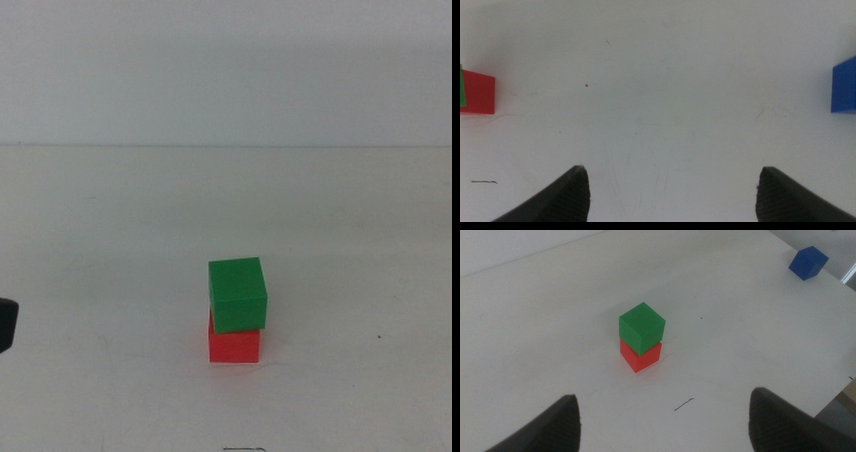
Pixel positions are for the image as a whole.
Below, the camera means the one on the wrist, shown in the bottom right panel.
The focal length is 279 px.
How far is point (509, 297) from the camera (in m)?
0.573
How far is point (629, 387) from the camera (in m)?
0.471
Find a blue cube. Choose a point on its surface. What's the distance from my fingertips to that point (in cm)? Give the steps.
Where the fingertips would meet: at (669, 409), depth ≈ 11.9 cm
Blue cube: at (808, 262), depth ≈ 62.8 cm
Forward = object depth - fingertip depth = 62.8 - 11.9 = 50.9 cm
Right of the fingertips ≈ 32.4 cm
Down from the fingertips ≈ -20.8 cm
Total distance = √(forward² + right² + down²) = √(50.9² + 32.4² + (-20.8)²) = 63.8 cm
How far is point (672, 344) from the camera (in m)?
0.529
